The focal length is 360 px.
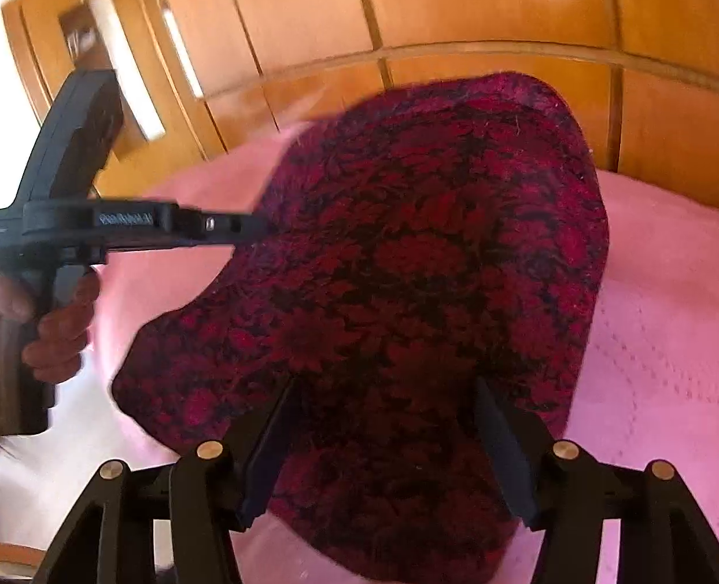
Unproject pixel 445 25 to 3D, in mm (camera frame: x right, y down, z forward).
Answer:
(120, -394, 409)

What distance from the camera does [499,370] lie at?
118 mm

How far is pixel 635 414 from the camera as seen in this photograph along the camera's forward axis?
15.7cm

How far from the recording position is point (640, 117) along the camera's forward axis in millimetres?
321

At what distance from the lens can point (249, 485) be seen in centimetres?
6.9

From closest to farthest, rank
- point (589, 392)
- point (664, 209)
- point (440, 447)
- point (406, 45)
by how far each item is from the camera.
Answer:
point (440, 447) < point (589, 392) < point (664, 209) < point (406, 45)

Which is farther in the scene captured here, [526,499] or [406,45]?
[406,45]

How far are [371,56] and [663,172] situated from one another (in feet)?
1.67

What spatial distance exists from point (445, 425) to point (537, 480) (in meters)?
0.05

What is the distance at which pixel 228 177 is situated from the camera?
0.66 meters

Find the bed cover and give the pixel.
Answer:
(701, 347)

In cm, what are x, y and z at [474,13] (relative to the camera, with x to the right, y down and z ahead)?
(15.2, -39.0, 36.7)

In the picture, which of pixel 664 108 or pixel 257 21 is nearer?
pixel 664 108

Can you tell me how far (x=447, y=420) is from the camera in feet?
0.38

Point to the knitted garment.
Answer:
(418, 289)

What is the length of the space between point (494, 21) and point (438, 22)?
0.295ft

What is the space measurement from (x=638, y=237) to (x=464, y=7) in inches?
15.25

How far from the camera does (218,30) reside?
69.3cm

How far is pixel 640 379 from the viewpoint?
170 mm
